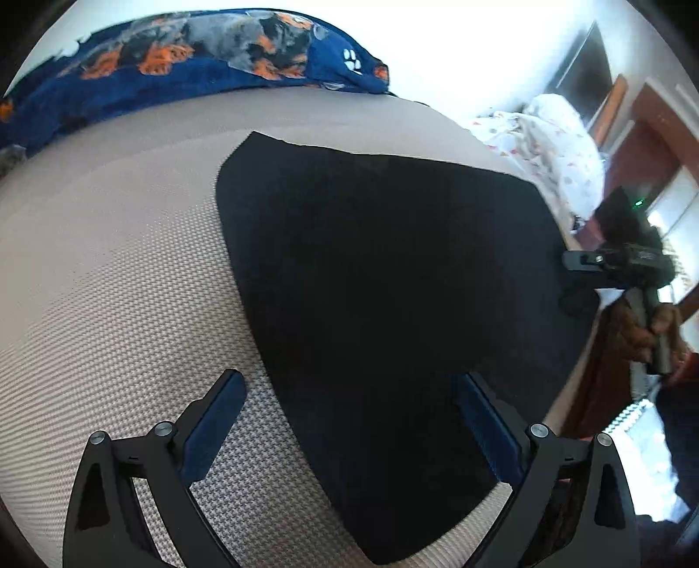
The camera's distance to point (152, 178) is greater than its distance to point (248, 476) by 2.8 inches.
The depth of point (285, 422) is 4.3 inches.
In this image, the depth of point (312, 330) is roughly 5.0 inches.
Point (291, 420) is at a depth of 4.3 inches.
Point (440, 299) has a depth from the camera of 5.9 inches.
Looking through the camera, point (475, 337) is about 5.7 inches away.
